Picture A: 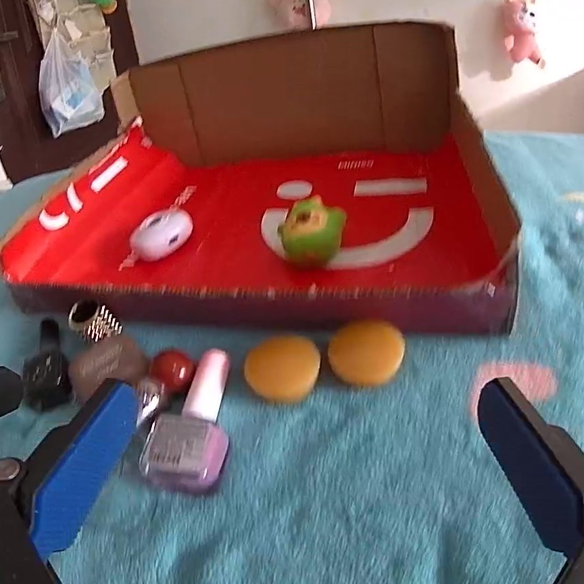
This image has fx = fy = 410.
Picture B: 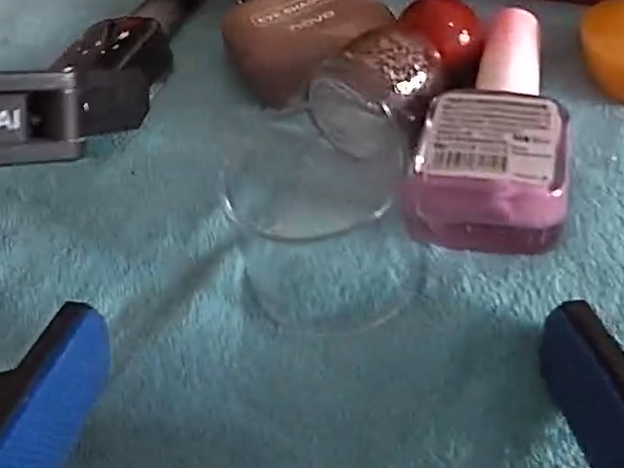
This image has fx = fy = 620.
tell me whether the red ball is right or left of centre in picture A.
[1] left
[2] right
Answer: [1]
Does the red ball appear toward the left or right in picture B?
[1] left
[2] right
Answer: [2]
